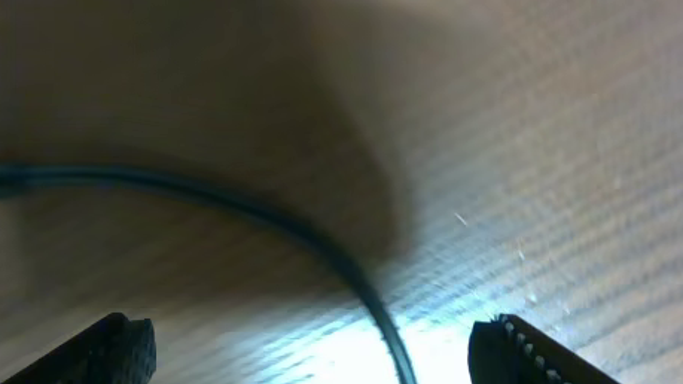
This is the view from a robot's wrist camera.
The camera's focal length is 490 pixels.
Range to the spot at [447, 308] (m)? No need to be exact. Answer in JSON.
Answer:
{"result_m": 0.13}
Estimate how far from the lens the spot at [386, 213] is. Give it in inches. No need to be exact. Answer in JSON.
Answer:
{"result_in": 5}
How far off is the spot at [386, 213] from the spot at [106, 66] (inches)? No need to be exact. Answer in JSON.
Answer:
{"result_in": 3}
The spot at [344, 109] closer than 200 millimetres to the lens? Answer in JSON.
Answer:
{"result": true}
